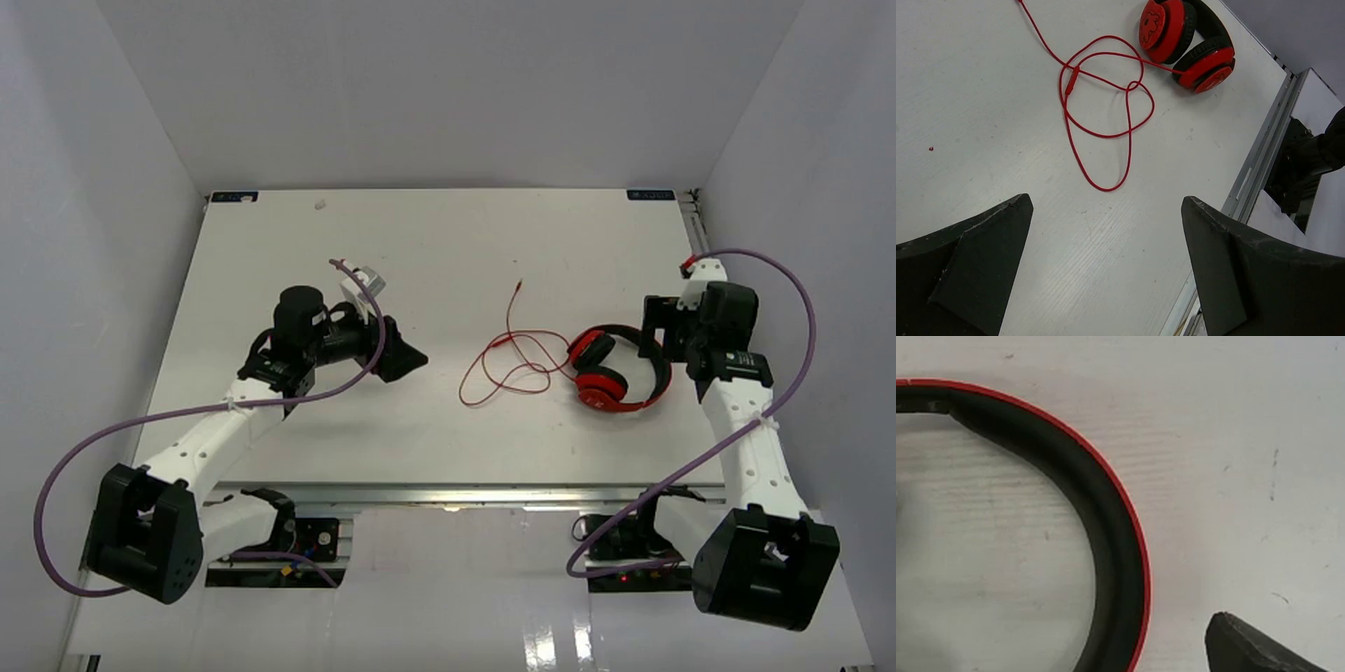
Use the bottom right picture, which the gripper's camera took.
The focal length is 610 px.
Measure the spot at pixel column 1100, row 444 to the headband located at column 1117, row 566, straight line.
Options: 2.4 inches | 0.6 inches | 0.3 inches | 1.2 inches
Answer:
2.4 inches
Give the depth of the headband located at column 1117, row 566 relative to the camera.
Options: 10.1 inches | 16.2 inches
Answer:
10.1 inches
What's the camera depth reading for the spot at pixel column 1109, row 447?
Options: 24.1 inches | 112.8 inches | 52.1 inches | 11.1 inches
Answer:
11.1 inches
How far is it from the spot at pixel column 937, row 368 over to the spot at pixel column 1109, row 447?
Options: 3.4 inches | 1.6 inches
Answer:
3.4 inches
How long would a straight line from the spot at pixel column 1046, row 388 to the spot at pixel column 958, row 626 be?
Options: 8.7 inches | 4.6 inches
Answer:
4.6 inches
